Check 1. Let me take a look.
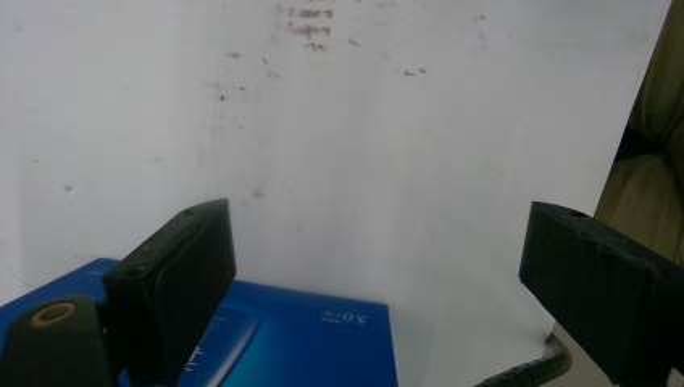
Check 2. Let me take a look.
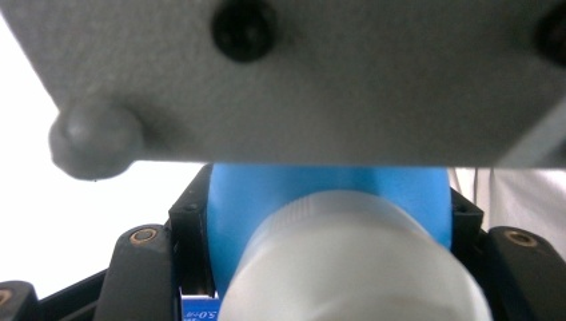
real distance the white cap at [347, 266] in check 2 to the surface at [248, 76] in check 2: 0.03 meters
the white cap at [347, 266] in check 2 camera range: 0.05 meters
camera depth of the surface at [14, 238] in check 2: 0.32 meters
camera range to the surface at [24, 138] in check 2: 0.31 meters
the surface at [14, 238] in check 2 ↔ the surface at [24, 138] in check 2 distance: 0.12 meters
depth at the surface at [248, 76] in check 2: 0.04 meters
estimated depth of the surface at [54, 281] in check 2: 0.33 meters
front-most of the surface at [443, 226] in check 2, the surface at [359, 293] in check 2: The surface at [359, 293] in check 2
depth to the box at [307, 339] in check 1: 0.23 meters
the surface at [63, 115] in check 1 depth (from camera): 0.27 meters
